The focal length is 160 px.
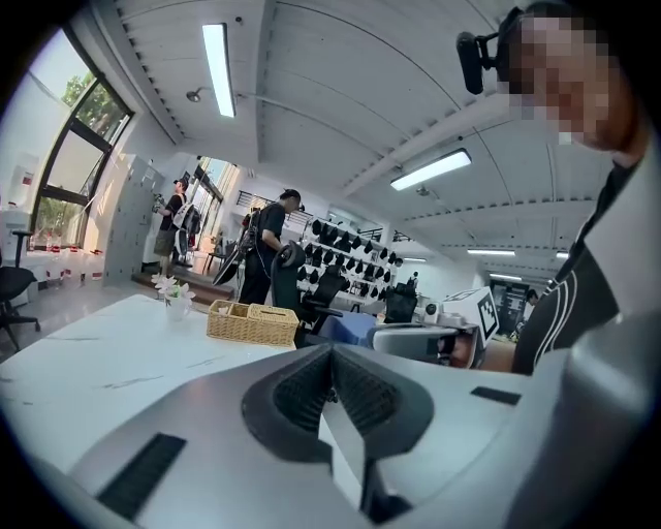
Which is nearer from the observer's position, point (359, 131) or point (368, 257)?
point (359, 131)

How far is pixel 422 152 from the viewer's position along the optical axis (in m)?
1.691

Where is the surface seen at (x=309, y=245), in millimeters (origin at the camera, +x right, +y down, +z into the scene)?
(-358, -371, 2701)

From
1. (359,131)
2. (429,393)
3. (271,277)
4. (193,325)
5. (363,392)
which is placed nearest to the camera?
(429,393)

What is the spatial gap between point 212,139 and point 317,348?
169.08 inches

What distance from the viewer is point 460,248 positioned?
3.960 metres

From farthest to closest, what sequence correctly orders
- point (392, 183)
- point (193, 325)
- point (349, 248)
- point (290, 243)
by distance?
point (349, 248), point (392, 183), point (290, 243), point (193, 325)

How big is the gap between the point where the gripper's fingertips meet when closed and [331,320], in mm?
1276

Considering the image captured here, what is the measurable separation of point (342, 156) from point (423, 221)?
2528 millimetres

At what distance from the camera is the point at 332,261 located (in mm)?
2849

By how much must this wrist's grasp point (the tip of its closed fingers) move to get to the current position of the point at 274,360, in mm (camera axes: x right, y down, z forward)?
(-40, 1, -31)

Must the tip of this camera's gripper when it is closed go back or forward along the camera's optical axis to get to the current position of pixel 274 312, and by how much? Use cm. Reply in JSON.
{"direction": "forward", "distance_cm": 47.3}

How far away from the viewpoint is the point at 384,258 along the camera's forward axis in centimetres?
326.7

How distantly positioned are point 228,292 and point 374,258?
9.645 ft

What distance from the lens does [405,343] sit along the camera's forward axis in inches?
5.68

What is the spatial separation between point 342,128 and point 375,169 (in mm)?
870

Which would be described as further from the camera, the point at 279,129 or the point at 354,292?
the point at 354,292

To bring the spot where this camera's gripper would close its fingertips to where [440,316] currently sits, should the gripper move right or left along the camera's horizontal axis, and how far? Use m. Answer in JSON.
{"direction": "right", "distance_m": 0.142}

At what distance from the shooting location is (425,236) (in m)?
4.213

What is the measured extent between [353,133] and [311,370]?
2.595m

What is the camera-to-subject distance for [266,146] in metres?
2.404

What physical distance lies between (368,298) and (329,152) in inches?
112.66

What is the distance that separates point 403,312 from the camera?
2.011m

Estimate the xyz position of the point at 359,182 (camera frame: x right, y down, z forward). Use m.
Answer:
(0.592, -1.652, 2.804)

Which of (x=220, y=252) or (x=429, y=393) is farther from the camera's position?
(x=220, y=252)

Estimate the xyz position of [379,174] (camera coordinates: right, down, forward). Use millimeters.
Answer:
(839, -1559, 2331)

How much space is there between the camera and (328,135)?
1941 mm
